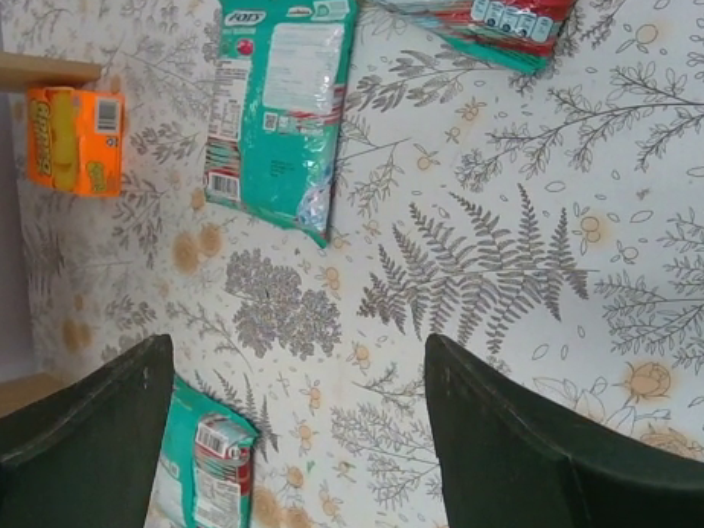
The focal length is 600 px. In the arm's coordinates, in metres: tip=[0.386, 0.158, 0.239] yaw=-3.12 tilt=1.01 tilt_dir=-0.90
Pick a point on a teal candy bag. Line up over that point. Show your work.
Teal candy bag: at (287, 35)
Where the gripper would land: (600, 268)
Error right in the image ≈ -0.204 m
Error up in the image ≈ 0.144 m
Image right, in the arm's axes = (cos(yaw), sin(yaw)) = (cos(-3.12), sin(-3.12)) = (-1.000, -0.022)
Image up, in the arm's axes = (-sin(yaw), cos(yaw)) = (0.022, -1.000)
Move = error right × image right + error up × image up = -0.204 × (-1.000, -0.022) + 0.144 × (0.022, -1.000) = (0.207, -0.140) m
Goal = tip + move = (0.386, 0.158) + (0.207, -0.140) = (0.593, 0.018) m
Distance to move = √(0.207² + (-0.140)²) = 0.250 m
Lined up already (within 0.02 m)? 0.250 ≥ 0.02, so no
